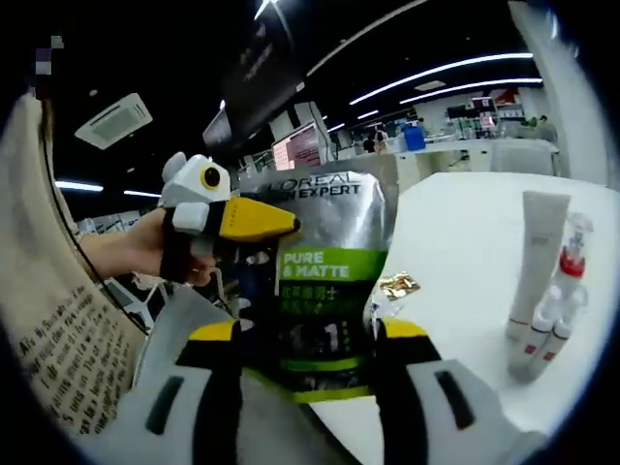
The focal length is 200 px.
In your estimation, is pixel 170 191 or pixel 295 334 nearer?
pixel 295 334

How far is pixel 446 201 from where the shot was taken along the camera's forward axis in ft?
1.962

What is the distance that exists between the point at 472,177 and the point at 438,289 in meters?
0.786

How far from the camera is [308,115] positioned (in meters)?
4.470

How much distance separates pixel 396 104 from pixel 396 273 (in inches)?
232.08

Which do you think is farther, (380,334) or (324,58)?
(324,58)

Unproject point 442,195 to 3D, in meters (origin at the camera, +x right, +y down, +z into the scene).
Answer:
(0.517, -0.142, 0.654)

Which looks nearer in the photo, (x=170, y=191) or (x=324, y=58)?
(x=170, y=191)

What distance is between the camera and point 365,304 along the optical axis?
100 millimetres

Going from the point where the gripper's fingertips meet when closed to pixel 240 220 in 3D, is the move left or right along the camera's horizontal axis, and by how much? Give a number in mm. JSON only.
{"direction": "left", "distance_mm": 53}

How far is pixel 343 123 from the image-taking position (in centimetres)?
511.5

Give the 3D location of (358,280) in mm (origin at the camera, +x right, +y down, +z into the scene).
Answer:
(26, 25, 102)

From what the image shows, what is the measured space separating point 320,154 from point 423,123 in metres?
5.708

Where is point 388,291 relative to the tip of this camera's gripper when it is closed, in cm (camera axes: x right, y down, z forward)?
(13.6, 5.3, 21.2)

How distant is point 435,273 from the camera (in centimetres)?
32.4

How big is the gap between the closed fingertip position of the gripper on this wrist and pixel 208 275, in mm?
132

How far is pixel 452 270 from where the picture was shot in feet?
1.007

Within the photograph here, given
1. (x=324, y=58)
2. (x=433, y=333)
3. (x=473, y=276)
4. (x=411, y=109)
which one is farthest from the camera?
(x=411, y=109)

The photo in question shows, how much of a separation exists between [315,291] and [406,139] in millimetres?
3009

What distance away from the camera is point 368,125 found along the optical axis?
15.906ft

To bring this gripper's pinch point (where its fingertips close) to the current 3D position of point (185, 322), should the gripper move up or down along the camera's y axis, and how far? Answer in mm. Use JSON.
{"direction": "down", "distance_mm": 65}

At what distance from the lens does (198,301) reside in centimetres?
26.6

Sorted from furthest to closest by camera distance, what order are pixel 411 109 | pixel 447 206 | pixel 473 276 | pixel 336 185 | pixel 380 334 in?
pixel 411 109 → pixel 447 206 → pixel 473 276 → pixel 336 185 → pixel 380 334

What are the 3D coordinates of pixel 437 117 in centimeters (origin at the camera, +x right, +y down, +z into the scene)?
(347.9, -308.5, 402.6)

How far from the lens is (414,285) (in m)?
0.324

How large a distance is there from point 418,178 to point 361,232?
2722 mm

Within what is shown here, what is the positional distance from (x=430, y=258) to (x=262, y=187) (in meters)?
0.383
